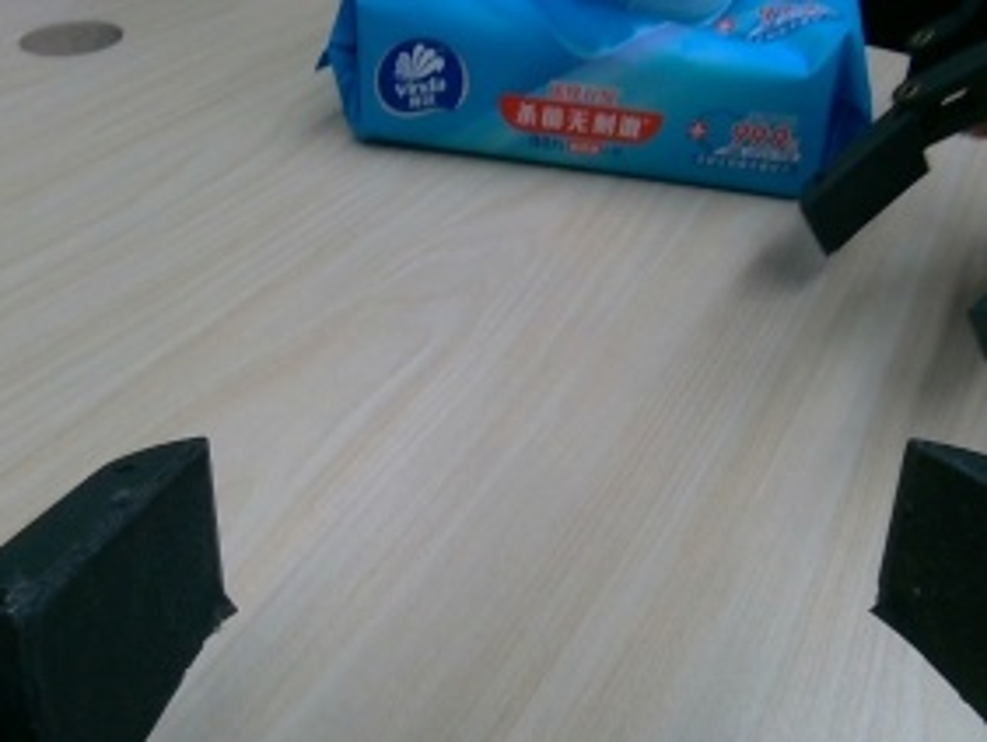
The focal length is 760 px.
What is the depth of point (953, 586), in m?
0.087
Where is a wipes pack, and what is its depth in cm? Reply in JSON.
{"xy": [600, 82], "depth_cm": 27.4}
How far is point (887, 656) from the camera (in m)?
0.166
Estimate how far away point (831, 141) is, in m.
0.283
